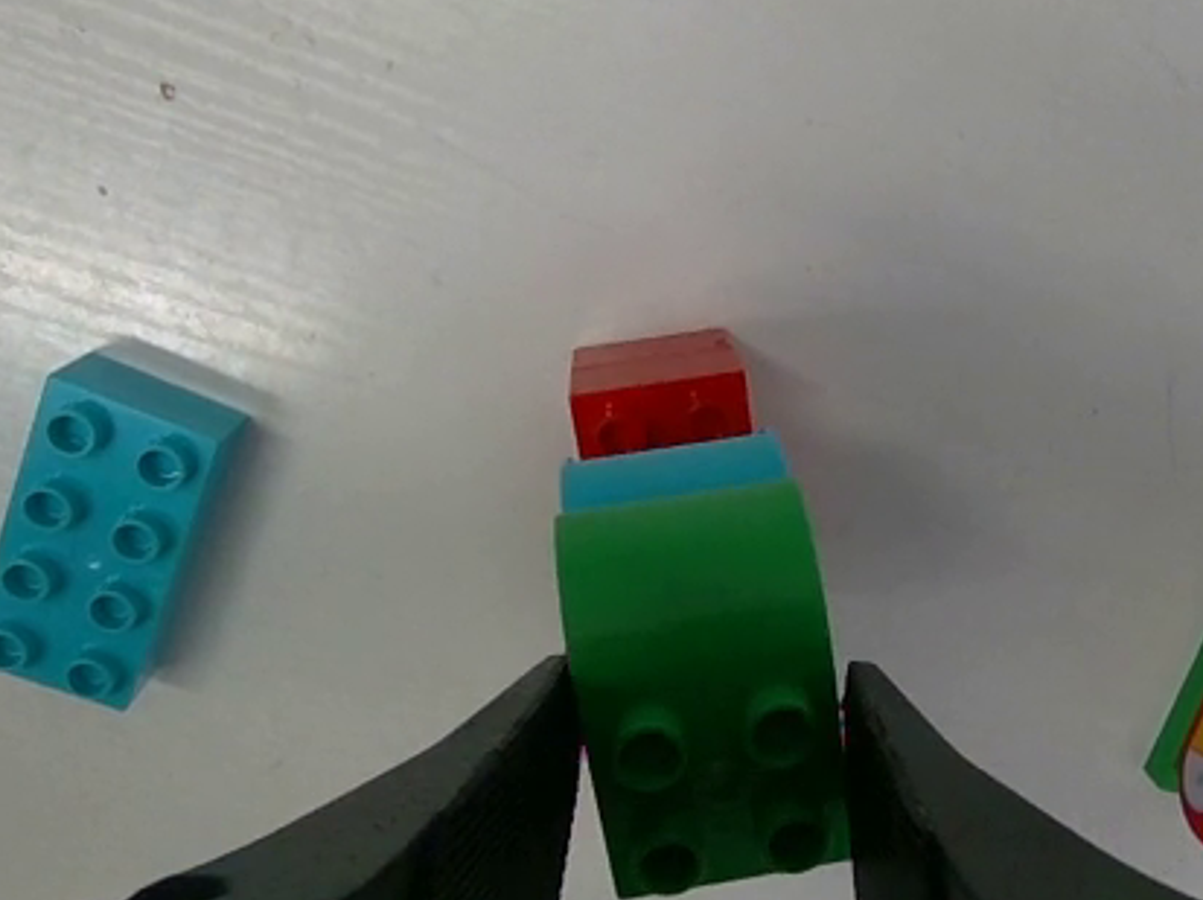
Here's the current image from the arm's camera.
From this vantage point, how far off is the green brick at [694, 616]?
Around 13.4 cm.
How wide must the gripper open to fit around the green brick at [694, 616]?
roughly 3.0 cm
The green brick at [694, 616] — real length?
It measures roughly 4.8 cm.
